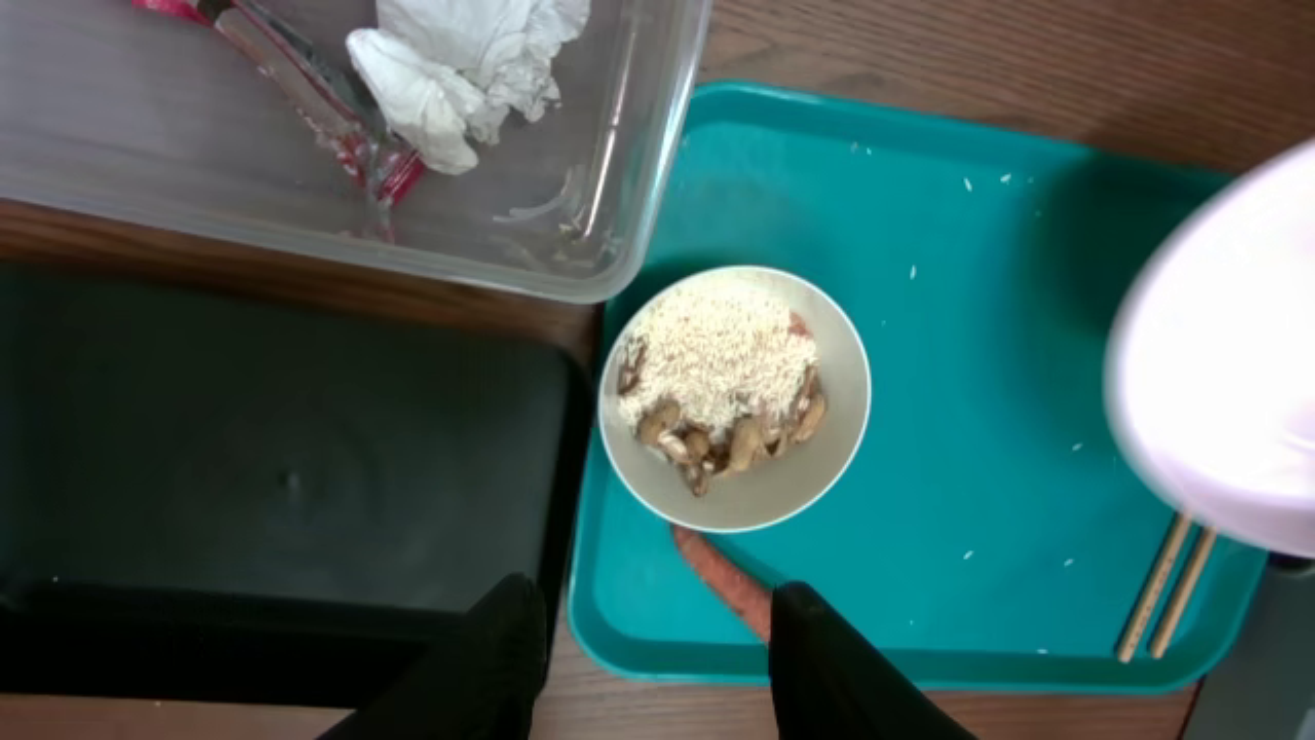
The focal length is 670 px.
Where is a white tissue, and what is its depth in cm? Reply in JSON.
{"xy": [455, 60], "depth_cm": 24.6}
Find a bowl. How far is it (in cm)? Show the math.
Location: (761, 496)
Edge pixels: (600, 398), (870, 398)
Span in pixels = 870 - 600 = 270 px
Physical span ~ 12.0 cm
Depth = focal length * physical span / span in pixels = 670 * 12.0 / 270 = 29.8 cm
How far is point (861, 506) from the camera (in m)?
0.36
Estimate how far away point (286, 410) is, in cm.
30.4
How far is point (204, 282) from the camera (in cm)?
28.9
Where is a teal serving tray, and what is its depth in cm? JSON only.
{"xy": [974, 233], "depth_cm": 33.2}
